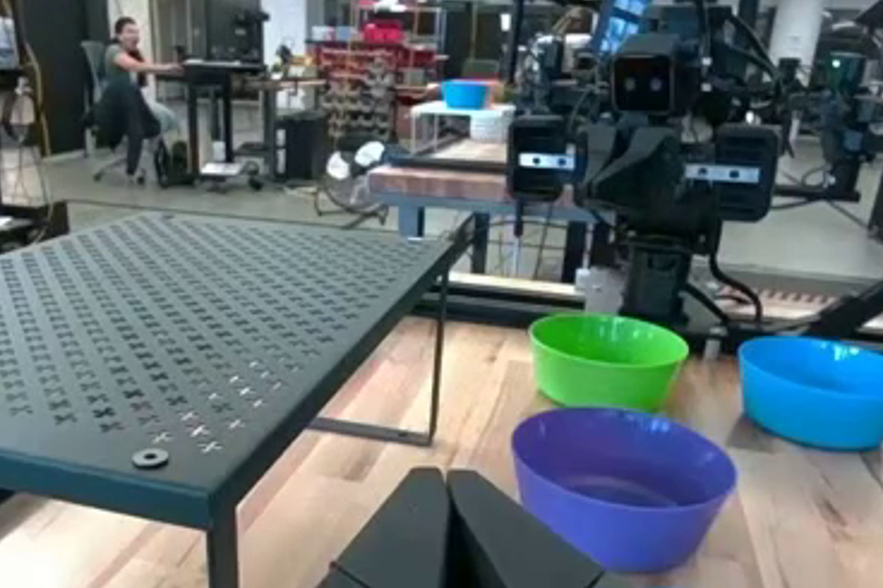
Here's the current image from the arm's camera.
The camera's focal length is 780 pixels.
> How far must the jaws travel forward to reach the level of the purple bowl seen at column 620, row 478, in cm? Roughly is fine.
34 centimetres
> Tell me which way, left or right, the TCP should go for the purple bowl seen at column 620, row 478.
Right
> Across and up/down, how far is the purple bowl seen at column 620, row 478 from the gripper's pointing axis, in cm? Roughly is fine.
13 centimetres right, then 17 centimetres down
